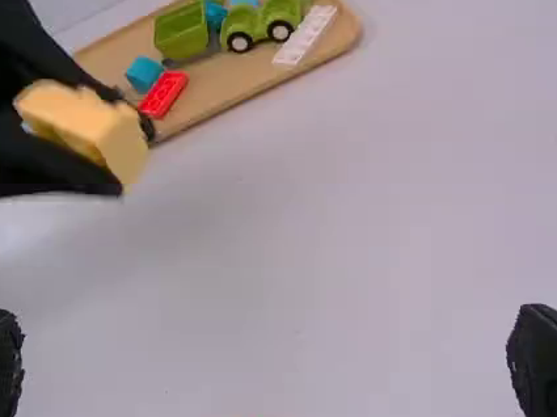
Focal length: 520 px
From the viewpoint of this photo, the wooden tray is 22 inches away.
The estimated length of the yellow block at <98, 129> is 2 inches.
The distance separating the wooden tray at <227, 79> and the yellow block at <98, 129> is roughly 16 inches.
